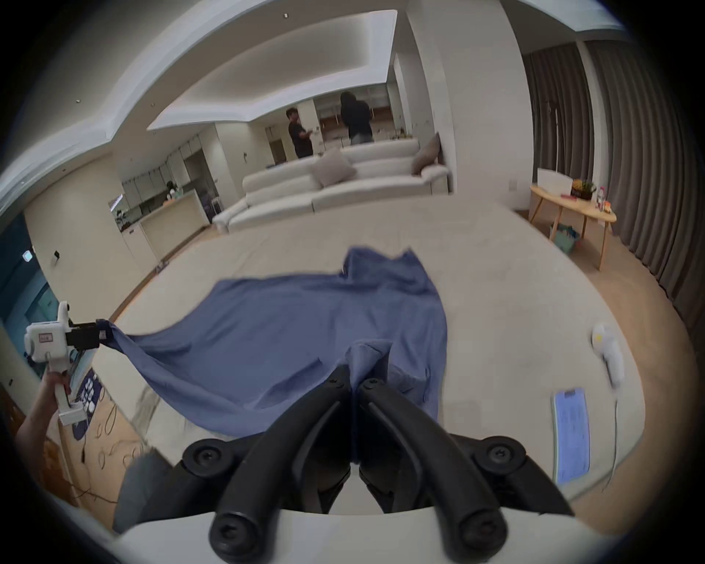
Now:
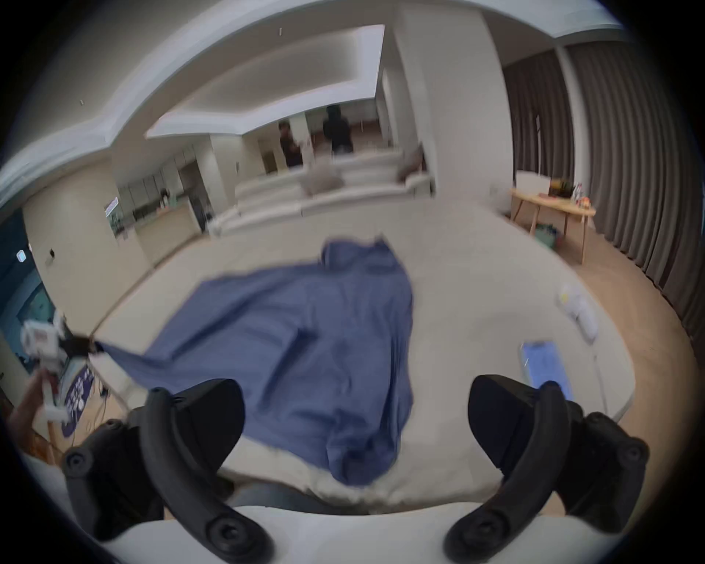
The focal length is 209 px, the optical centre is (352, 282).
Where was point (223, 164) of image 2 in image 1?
[230, 153]
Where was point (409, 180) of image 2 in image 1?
[426, 173]
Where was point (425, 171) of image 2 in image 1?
[442, 164]
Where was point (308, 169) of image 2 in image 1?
[319, 159]
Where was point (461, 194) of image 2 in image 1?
[479, 189]
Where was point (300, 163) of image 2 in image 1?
[310, 153]
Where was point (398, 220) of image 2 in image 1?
[423, 226]
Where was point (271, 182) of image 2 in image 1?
[281, 173]
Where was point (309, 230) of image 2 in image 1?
[325, 233]
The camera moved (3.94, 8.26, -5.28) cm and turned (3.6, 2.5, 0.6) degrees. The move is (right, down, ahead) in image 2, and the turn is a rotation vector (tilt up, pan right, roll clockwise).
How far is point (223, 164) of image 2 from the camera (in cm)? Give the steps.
Match in image 1: (230, 153)
Lens distortion: too large to triangulate
Estimated depth: about 410.5 cm
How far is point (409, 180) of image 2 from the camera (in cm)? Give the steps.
Match in image 1: (426, 173)
Lens distortion: too large to triangulate
Estimated depth: about 184.1 cm
